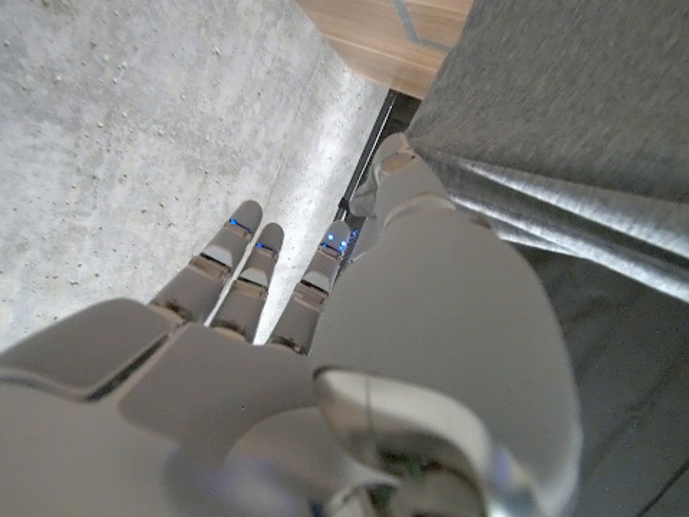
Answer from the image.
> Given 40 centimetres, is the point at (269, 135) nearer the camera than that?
No.
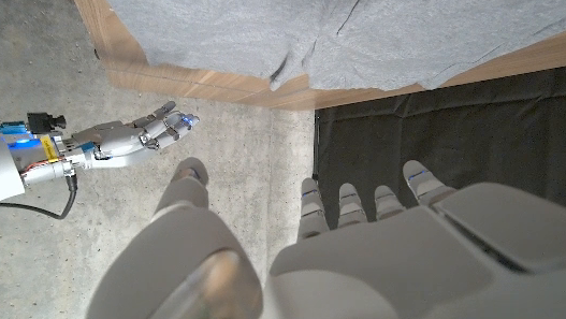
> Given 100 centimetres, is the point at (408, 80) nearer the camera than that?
Yes.
